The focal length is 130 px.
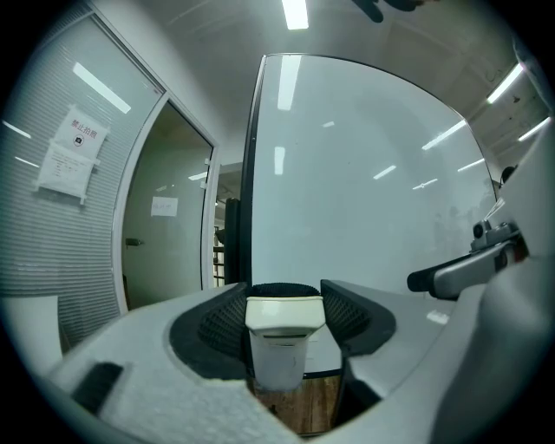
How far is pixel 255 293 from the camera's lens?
0.263 feet

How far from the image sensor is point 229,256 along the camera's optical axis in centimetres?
17.7

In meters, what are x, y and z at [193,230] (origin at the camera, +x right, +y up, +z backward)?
(-0.964, -0.107, -1.323)

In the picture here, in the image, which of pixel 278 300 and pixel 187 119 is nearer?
pixel 278 300

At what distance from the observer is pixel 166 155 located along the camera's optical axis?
930mm

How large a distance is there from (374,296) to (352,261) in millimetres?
143

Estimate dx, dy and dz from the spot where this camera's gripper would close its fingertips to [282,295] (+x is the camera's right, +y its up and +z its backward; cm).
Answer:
(-0.6, 0.5, 3.1)

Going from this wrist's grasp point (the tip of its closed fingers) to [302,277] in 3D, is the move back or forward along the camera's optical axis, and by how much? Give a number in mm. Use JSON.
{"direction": "forward", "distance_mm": 72}

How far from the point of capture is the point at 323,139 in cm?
21.0

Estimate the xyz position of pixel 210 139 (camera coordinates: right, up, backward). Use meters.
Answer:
(-0.870, 1.032, -1.383)

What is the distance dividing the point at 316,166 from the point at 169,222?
145.1 centimetres

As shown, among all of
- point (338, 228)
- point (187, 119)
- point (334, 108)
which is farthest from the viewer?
point (187, 119)

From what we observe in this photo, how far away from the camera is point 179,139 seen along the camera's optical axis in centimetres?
102.1

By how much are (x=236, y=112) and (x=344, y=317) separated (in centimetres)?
231.7

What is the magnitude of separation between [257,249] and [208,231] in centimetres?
145.1

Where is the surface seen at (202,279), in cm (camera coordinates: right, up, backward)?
(-89.1, -68.5, -131.9)

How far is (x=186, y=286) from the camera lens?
1.189 metres

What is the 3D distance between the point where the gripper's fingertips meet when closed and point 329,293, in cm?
4.3

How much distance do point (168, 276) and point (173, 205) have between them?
714 millimetres

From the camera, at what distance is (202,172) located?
140.8 centimetres

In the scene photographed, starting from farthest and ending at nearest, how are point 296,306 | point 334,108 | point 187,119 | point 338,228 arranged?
point 187,119 > point 334,108 > point 338,228 > point 296,306

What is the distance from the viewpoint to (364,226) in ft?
0.617

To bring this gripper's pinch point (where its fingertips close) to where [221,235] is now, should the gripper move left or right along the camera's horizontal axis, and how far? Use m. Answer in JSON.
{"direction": "left", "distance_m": 0.094}

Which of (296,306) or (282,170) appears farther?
(282,170)

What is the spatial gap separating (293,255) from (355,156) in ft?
0.670

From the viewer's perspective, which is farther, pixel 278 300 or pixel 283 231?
pixel 283 231

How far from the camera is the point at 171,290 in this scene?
1004 mm
